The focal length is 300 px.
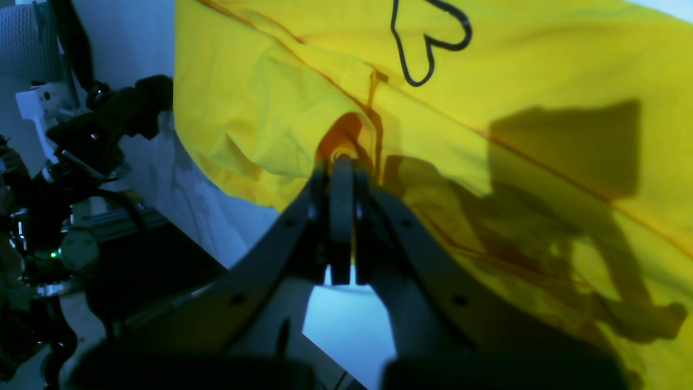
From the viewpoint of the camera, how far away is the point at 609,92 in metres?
0.102

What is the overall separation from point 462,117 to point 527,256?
0.070 metres

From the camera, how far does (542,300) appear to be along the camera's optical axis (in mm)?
134

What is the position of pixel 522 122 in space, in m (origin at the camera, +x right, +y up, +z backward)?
(0.072, 0.030, -0.122)

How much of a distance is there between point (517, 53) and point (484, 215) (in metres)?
0.070

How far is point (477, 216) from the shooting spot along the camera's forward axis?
14.3cm

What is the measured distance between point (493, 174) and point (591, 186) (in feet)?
0.114

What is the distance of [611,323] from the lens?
12.3 centimetres

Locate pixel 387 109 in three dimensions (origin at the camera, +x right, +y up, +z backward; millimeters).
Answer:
(21, 44, -152)

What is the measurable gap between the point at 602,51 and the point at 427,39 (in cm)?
6.5

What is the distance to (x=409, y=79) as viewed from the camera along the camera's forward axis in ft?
0.477

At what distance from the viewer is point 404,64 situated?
144 millimetres

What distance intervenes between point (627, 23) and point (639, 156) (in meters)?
0.045

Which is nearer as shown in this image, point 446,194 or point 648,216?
point 648,216

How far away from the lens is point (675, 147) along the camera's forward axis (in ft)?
0.313

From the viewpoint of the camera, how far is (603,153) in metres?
0.108

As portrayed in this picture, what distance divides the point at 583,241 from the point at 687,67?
66 millimetres

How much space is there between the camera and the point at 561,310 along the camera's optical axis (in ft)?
0.429

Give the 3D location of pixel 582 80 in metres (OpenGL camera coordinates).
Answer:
(0.085, 0.041, -0.105)

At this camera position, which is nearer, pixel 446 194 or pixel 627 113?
pixel 627 113
